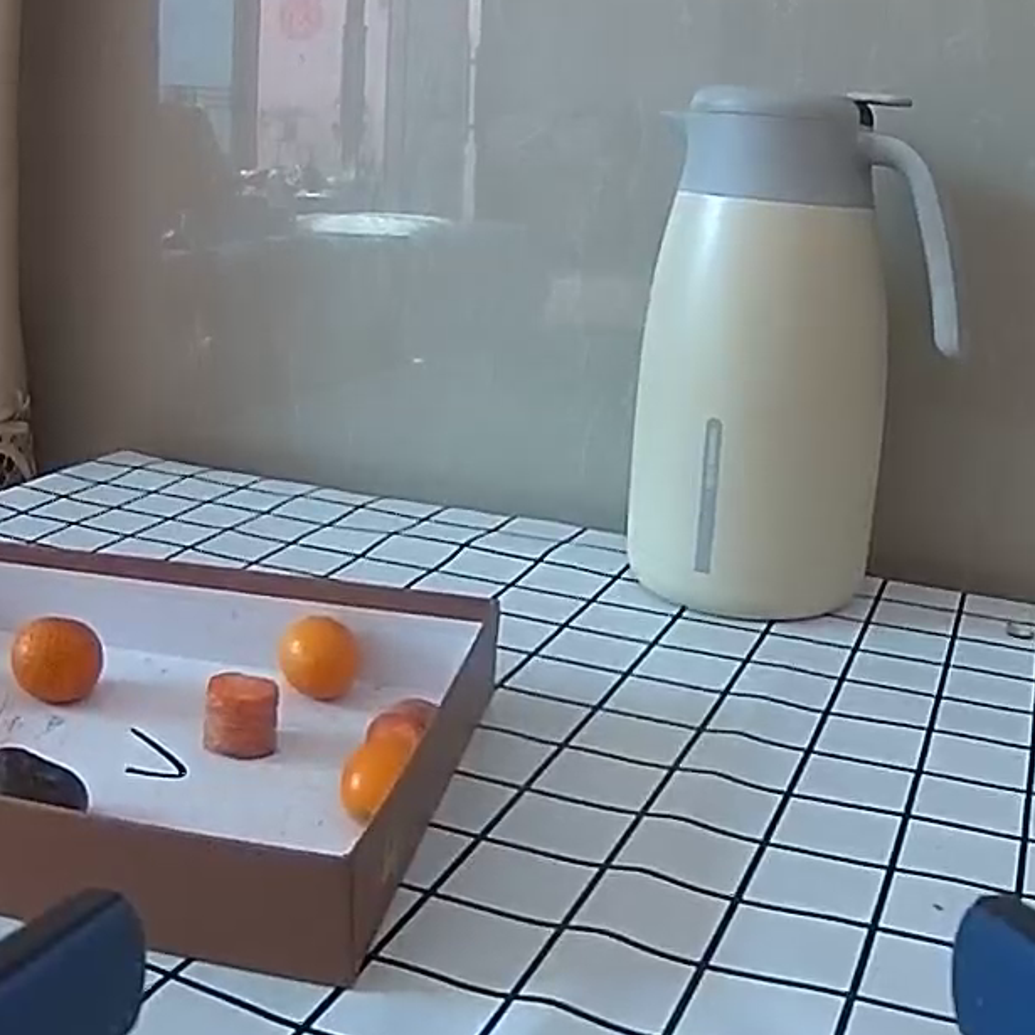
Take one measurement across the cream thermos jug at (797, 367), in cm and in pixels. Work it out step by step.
Actual span: about 26.8 cm
Endpoints: (766, 619), (831, 95)
Span in the image = sqrt((831 - 766)^2 + (619 - 95)^2) = 528 px
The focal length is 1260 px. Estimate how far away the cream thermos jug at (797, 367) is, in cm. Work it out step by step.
Depth = focal length * actual span / span in the image = 1260 * 26.8 / 528 = 64.0 cm
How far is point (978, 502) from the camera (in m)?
0.71
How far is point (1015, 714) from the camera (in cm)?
55.4
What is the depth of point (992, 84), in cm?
63.3
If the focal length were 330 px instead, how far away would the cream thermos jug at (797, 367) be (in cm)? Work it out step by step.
Depth = focal length * actual span / span in the image = 330 * 26.8 / 528 = 16.8 cm
